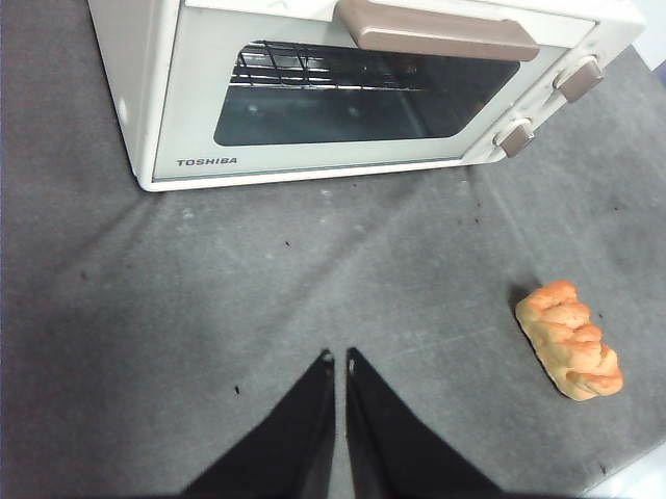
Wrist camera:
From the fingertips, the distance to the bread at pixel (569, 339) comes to 34 centimetres.
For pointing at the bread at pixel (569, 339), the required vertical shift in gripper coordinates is down.
